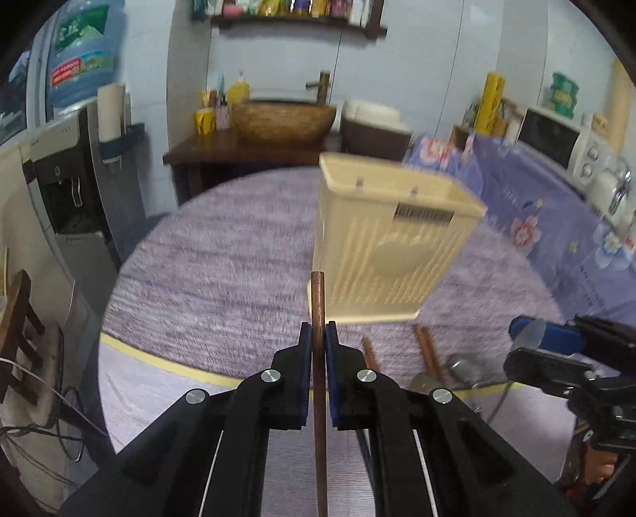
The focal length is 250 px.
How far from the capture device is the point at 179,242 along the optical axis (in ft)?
1.04

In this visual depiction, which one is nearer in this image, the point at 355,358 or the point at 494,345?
the point at 355,358

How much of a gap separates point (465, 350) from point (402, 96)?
3.890 feet

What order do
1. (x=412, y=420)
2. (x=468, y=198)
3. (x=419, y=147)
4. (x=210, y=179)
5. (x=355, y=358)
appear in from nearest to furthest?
(x=412, y=420) < (x=355, y=358) < (x=468, y=198) < (x=419, y=147) < (x=210, y=179)

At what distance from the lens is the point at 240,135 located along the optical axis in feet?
2.41

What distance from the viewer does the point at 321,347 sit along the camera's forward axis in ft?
0.38

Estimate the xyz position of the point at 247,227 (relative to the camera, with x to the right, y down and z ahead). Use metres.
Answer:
(-0.111, -0.061, 0.363)

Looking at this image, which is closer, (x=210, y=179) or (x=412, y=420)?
(x=412, y=420)

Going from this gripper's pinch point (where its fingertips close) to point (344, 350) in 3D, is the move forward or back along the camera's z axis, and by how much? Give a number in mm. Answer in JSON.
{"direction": "back", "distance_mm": 35}

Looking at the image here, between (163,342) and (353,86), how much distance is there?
3.916 feet

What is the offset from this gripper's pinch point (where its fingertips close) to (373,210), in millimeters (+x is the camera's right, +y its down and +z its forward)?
(38, -73, 32)

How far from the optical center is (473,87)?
848 millimetres

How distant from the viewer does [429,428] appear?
0.192 feet

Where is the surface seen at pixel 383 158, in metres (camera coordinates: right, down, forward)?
(0.207, -0.348, 0.708)

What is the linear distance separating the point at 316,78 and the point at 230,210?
90.5 cm

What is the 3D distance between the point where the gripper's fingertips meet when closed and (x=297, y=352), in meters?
0.04

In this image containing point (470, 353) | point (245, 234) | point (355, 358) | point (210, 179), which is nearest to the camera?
point (355, 358)

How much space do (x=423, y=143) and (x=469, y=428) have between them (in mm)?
892

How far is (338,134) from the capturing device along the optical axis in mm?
923

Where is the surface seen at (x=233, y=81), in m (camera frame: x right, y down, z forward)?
(-0.388, -0.846, 0.823)

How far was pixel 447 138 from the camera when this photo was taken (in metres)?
1.08

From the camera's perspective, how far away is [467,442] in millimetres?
48

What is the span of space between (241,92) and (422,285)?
1067mm

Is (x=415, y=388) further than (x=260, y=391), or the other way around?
(x=415, y=388)

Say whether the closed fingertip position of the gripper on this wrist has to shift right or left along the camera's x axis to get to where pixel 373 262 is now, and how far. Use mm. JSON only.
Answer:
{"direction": "right", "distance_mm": 46}

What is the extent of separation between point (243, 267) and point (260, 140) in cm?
59.0

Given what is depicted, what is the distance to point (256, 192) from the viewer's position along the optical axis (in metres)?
0.45
